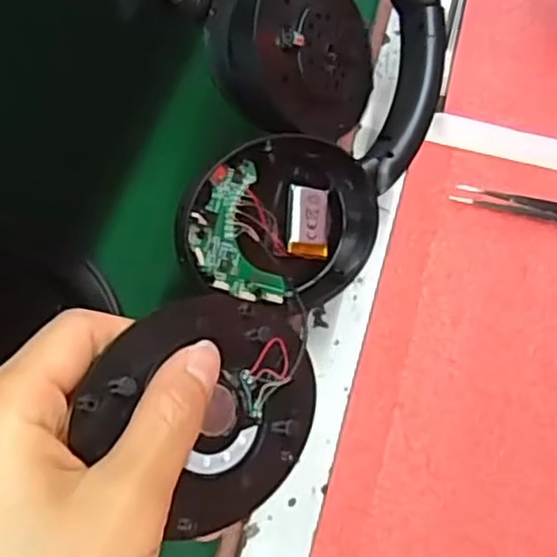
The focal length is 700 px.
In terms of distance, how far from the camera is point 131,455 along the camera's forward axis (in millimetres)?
187

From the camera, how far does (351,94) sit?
0.313m

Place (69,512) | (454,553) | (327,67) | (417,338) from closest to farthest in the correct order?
1. (69,512)
2. (327,67)
3. (454,553)
4. (417,338)

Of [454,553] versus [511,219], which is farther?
[511,219]

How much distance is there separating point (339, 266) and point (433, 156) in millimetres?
119

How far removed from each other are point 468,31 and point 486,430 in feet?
0.786

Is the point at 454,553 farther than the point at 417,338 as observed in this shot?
No

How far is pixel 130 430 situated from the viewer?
0.636ft

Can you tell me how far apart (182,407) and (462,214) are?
0.229m

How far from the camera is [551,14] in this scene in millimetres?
420

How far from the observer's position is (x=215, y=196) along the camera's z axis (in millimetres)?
278

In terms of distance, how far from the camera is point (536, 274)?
36.3 centimetres

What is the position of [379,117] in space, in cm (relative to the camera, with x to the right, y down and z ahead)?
(6.1, -9.7, 40.5)

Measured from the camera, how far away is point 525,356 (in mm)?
348

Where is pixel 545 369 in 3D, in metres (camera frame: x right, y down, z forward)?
(0.132, 0.043, 0.346)

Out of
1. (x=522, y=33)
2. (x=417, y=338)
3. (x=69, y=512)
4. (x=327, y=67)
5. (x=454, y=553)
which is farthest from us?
(x=522, y=33)

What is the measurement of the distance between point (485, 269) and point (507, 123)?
93 millimetres

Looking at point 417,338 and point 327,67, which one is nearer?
point 327,67

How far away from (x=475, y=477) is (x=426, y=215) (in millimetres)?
134

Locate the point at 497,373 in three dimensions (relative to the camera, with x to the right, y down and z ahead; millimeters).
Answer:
(108, 45, 346)

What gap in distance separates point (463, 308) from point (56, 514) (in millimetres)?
242

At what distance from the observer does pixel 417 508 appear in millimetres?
327

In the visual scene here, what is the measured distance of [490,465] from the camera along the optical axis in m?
0.332
